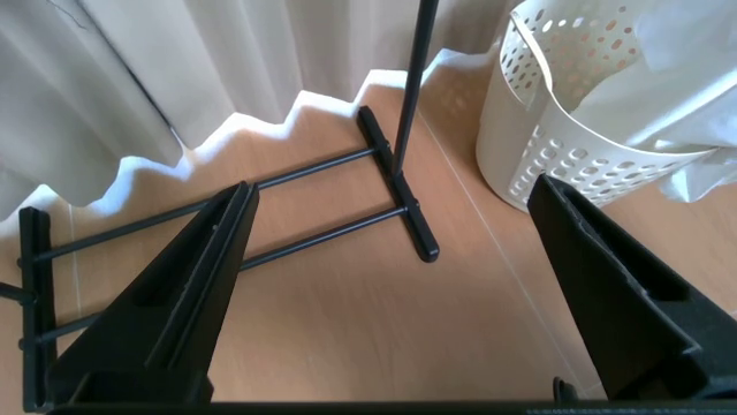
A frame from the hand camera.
Which of the point at (417, 391) and the point at (401, 48) is the camera farther from? Format: JSON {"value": "point at (401, 48)"}
how far away is the point at (351, 144) from the camera in this shot
(Unit: inches) Round it. Format: JSON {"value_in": 36}
Please tell me the depth of the point at (458, 45) as seen from the camera. (Unit: inches) Round it. Format: JSON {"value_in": 38}
Let me know the depth of the point at (468, 183). (Unit: inches) Round it. Format: JSON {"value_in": 34}
Please report the distance between the lens and the point at (378, 35). (Unit: inches) Round it. Format: JSON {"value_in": 33}
Tell me if the point at (121, 284) is nearer to the camera than 20 inches. Format: JSON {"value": false}
Distance between the point at (458, 45) and the point at (351, 144) please
(Unit: inches) Round it. Format: JSON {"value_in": 15}
